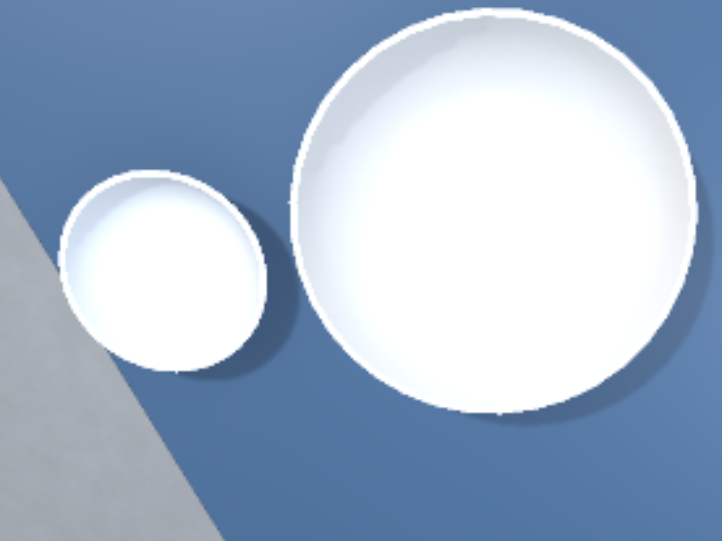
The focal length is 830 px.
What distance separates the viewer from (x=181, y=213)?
1.446 ft

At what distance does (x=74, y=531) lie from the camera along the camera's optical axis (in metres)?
1.448

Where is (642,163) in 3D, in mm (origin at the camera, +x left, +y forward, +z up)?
(-133, 382, 51)

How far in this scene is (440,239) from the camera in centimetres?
42.5

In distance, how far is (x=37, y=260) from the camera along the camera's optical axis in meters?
1.337

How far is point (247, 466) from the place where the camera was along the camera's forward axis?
1.560 ft

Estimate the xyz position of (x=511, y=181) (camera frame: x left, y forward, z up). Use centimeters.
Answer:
(-7.6, 41.3, 4.4)

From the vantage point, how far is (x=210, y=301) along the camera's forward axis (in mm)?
450

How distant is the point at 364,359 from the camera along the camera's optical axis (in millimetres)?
402

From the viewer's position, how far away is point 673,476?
1.448 ft
